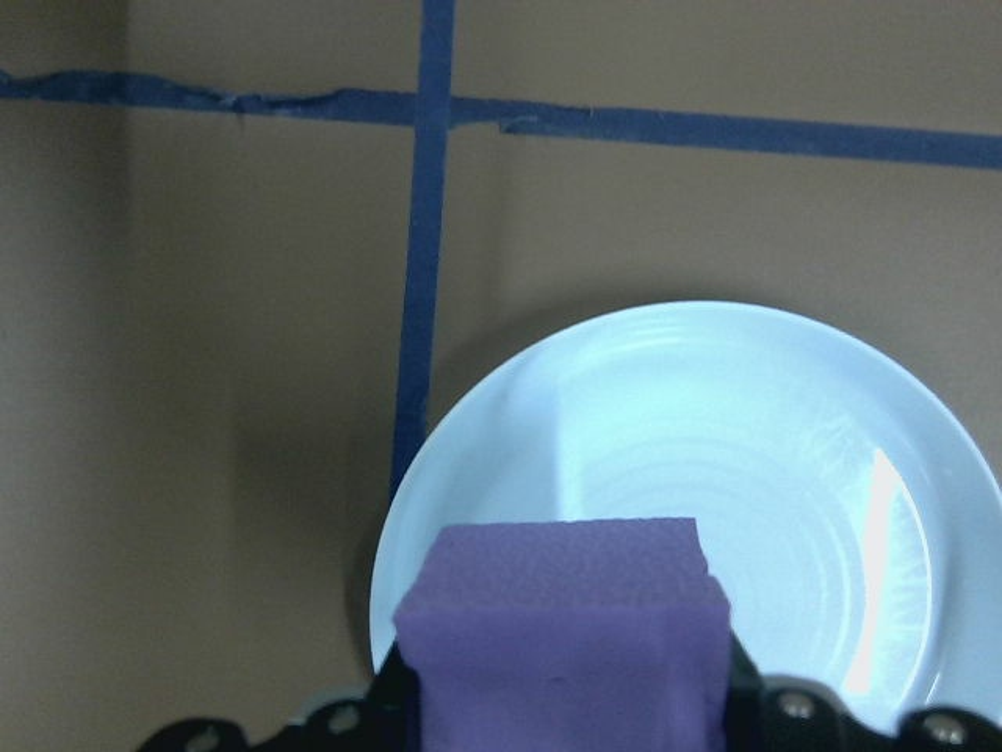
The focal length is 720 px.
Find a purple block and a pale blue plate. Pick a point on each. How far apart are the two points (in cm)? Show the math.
Purple block: at (551, 635), depth ≈ 12.4 cm
Pale blue plate: at (843, 500), depth ≈ 22.6 cm
Offset in the image plane ≈ 9.7 cm
Depth offset = 22.6 − 12.4 = 10.2 cm
Total distance = √(offset in the image plane² + depth offset²) = √(9.7² + 10.2²) = 14.1 cm
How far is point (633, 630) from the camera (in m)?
0.122
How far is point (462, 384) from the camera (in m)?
0.230
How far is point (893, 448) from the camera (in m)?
0.221
